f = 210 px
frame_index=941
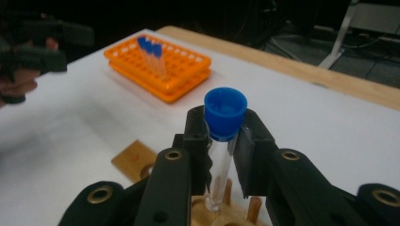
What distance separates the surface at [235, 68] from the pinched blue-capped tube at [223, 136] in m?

about 0.396 metres

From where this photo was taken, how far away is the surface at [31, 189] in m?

about 0.287 metres

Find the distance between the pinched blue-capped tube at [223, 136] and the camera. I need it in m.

about 0.084 metres

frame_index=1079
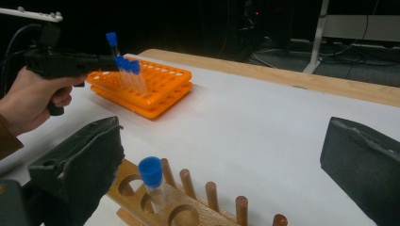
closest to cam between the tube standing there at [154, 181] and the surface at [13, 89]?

the tube standing there at [154, 181]

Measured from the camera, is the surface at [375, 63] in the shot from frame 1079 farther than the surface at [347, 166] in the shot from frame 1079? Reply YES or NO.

YES

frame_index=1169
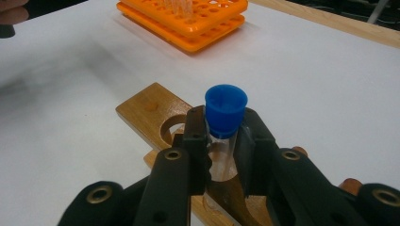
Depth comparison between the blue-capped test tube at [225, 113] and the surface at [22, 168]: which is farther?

the surface at [22, 168]

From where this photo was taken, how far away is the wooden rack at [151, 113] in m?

about 0.130 metres

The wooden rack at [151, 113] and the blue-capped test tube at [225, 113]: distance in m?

about 0.074 metres

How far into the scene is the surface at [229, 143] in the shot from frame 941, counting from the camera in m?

about 0.089 metres

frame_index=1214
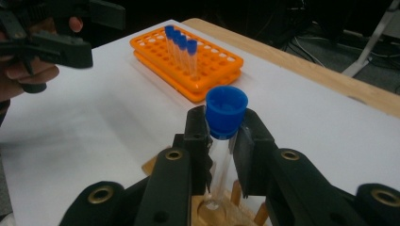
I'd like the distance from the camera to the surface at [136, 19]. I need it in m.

about 1.207 metres

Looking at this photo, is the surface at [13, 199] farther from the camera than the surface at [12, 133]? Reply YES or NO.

NO

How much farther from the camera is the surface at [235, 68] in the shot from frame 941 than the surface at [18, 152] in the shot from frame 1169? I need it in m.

0.239 metres

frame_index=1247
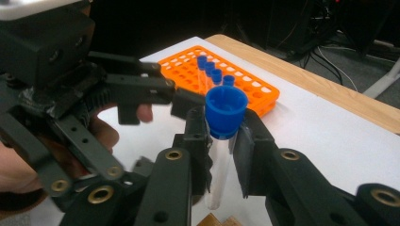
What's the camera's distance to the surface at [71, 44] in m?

about 0.105 metres

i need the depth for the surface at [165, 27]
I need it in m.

about 1.218 metres

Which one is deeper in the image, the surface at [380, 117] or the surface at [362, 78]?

the surface at [362, 78]

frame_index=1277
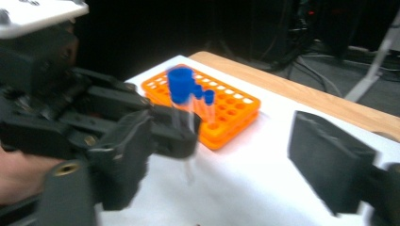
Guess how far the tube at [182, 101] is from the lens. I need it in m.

about 0.125 metres

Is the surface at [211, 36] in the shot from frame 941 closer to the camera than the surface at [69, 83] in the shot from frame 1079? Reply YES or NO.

NO

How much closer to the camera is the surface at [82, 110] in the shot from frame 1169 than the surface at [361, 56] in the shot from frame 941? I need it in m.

1.274 metres

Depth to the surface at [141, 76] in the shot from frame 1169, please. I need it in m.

about 0.287 metres

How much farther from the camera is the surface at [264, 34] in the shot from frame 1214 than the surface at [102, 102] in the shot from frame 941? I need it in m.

1.136 metres

